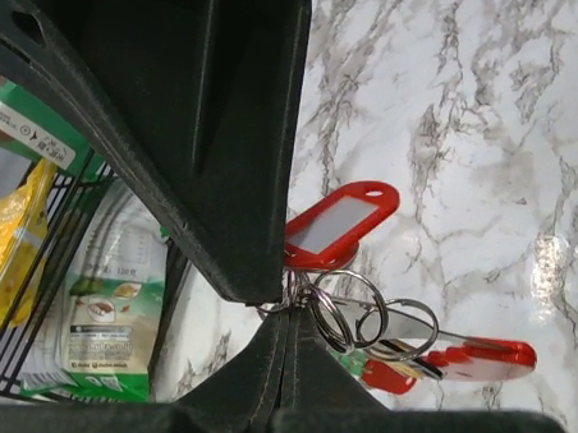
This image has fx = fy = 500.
1. Now find how far point (558, 293) is from point (469, 254). Use cm.
7.5 cm
2. Now find how far point (298, 381) is from point (409, 84). Use cm.
50.0 cm
3. Now find how far point (0, 55) is from point (65, 144). Use cm.
36.8 cm
4. What distance is point (409, 84) from the camera at? Use cm.
54.0 cm
5. Can you tell if point (358, 125) is more than 140 cm away from the camera? Return a boolean.
false
6. Point (558, 293) vs point (469, 254), which is nearer the lens?
point (558, 293)
7. depth from camera for point (0, 55)
Use cm.
13.5 cm
